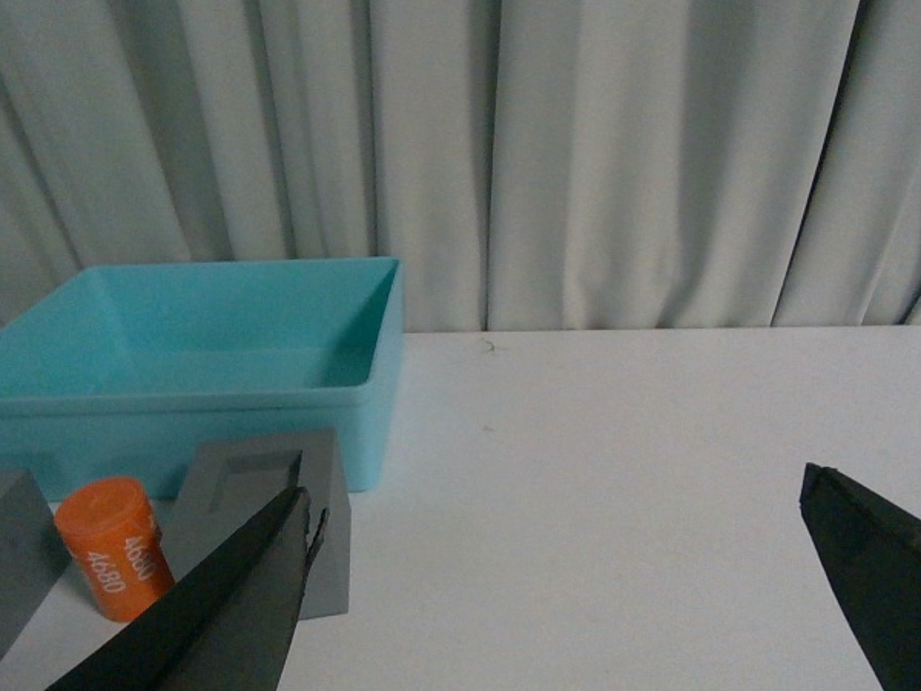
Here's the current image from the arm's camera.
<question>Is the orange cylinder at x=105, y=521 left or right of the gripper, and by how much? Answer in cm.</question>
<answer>For the orange cylinder at x=105, y=521: 22.5 centimeters left.</answer>
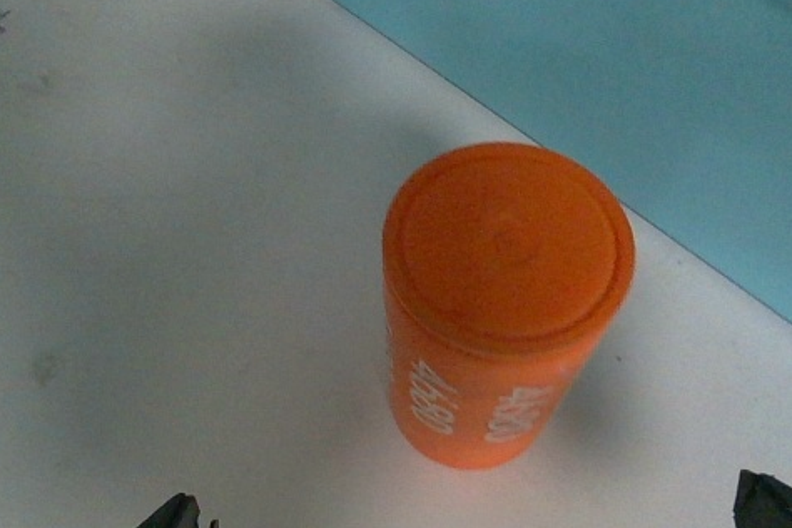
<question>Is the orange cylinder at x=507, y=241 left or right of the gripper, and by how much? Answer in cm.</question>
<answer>For the orange cylinder at x=507, y=241: 1.4 centimeters right.</answer>
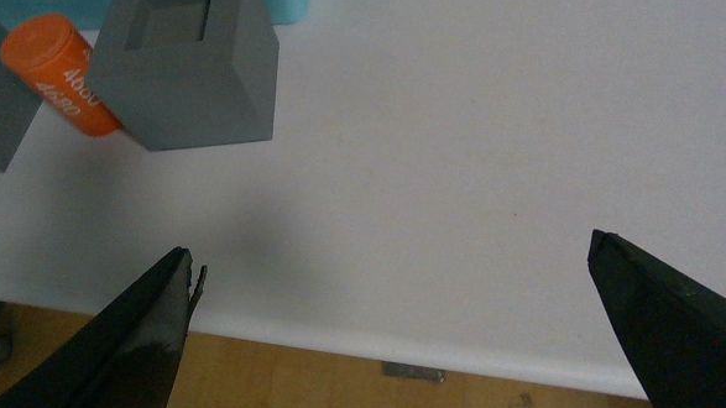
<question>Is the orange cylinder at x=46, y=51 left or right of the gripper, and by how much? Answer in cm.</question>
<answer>For the orange cylinder at x=46, y=51: 18.3 centimeters left.</answer>
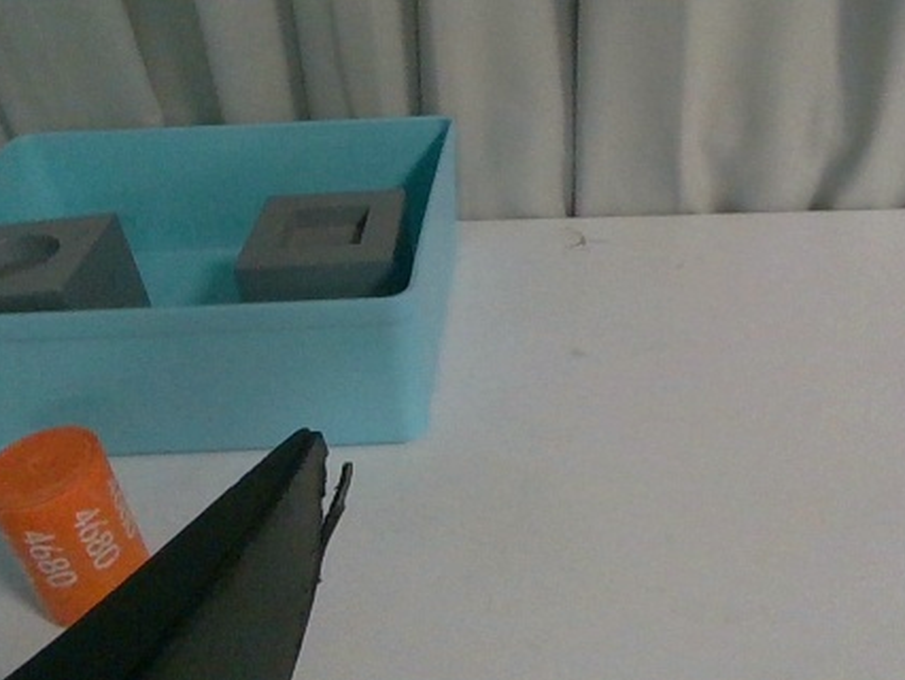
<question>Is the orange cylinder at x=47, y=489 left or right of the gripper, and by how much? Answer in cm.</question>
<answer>For the orange cylinder at x=47, y=489: 22.2 centimeters left.</answer>
